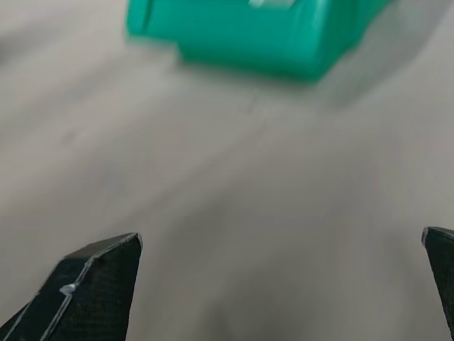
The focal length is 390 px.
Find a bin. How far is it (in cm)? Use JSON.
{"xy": [307, 35], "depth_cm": 16.9}
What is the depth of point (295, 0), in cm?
17.3
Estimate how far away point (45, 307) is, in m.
0.063
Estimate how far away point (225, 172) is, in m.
0.154
